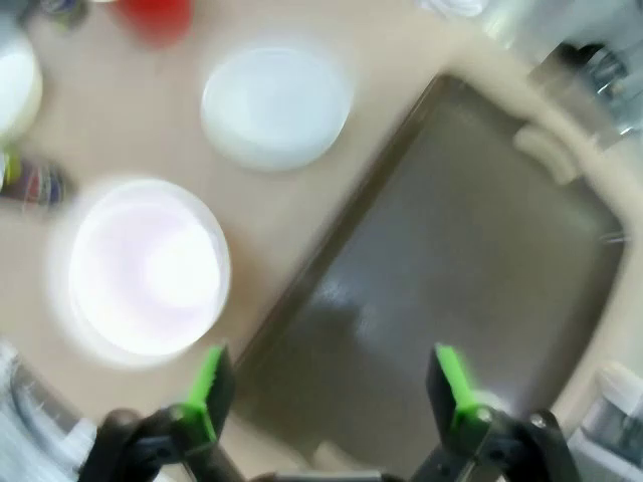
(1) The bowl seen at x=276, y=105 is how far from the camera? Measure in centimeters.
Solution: 26.3 cm
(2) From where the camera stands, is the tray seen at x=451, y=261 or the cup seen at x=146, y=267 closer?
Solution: The cup
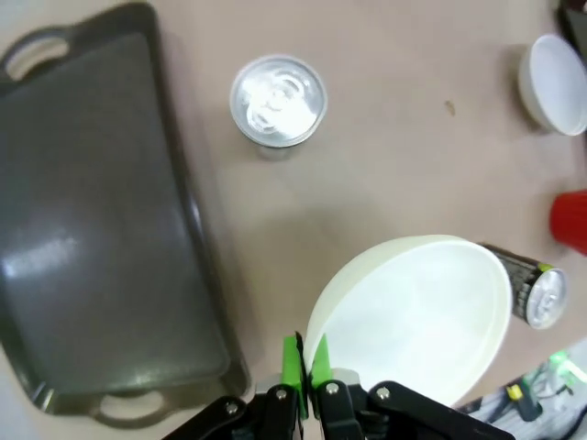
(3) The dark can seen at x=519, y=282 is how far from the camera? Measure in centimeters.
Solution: 21.8 cm
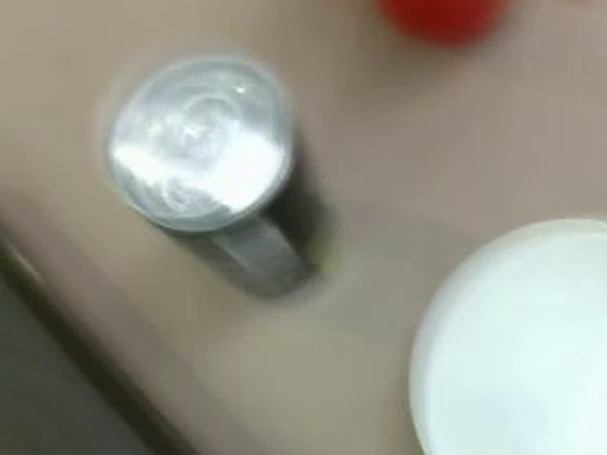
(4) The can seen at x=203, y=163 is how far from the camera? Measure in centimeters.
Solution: 20.3 cm
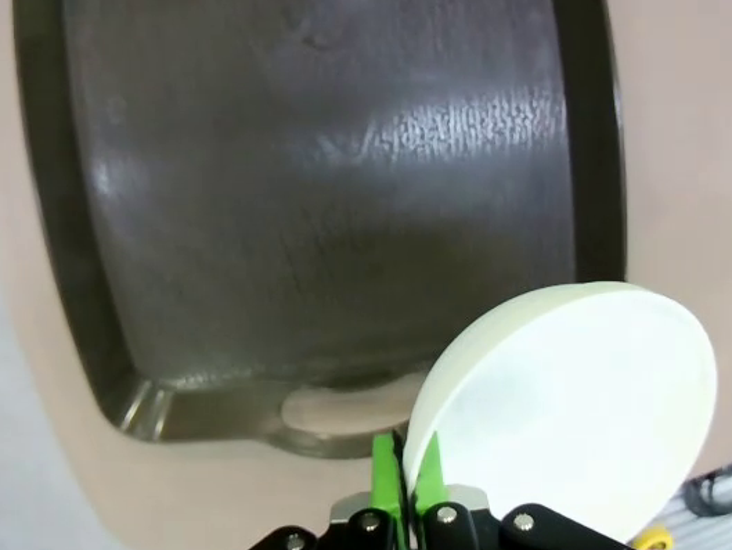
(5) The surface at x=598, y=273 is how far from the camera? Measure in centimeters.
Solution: 24.1 cm
